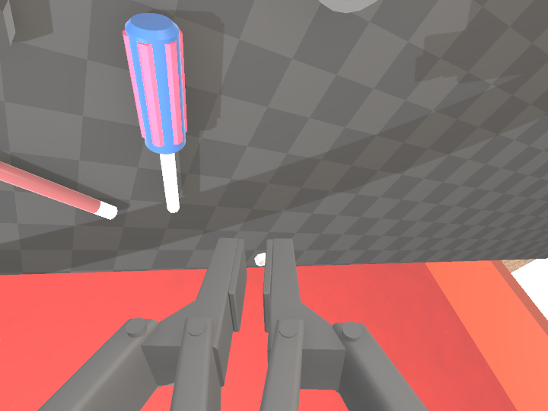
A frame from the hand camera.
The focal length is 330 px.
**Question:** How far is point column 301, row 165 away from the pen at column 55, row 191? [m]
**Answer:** Around 0.19 m, point to point.

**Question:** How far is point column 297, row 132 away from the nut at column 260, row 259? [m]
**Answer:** Around 0.18 m, point to point.

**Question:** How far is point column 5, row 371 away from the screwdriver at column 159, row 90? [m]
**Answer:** Around 0.56 m, point to point.

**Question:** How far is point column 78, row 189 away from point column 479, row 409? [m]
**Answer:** Around 1.07 m, point to point.

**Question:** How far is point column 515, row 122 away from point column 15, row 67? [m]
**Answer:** Around 0.41 m, point to point.

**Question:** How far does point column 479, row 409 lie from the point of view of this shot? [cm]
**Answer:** Point column 479, row 409 sits about 85 cm away.

